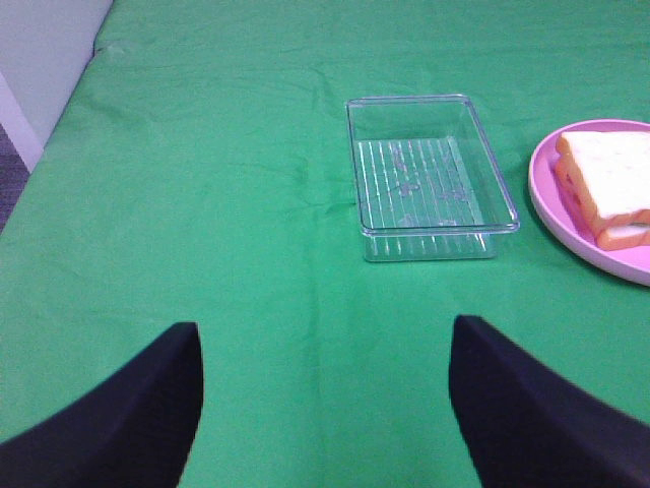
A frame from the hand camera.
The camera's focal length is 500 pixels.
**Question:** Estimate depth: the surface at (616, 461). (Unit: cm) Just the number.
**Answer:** 6.3

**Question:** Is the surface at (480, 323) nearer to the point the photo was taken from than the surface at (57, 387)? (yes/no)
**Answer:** yes

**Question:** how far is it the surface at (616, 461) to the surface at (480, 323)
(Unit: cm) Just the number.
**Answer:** 5.0

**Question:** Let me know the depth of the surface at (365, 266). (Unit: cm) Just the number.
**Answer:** 44.9

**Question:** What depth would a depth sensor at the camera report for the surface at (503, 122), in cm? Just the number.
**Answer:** 58.9

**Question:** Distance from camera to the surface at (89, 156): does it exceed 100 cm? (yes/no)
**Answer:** no

